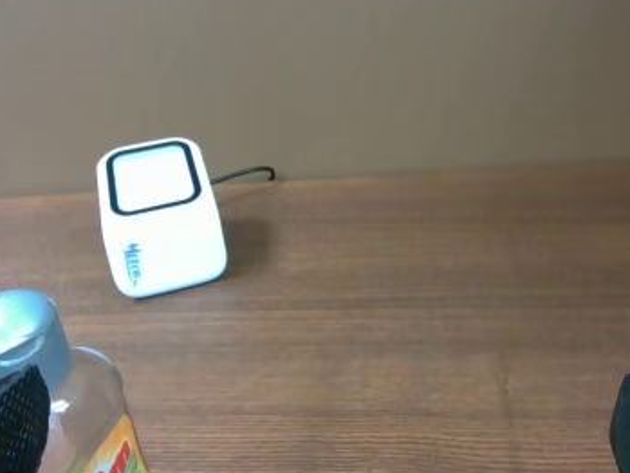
Q: Would the camera flash's light be stronger by the time it reached the white scanner than at the yellow bottle @ (4, 334)?
A: no
Q: Subtracting the camera distance of the white scanner from that of the yellow bottle @ (4, 334), is the result positive or negative?
A: negative
Q: After mirroring the image top-to-bottom, is the white scanner on the right or left side?
A: left
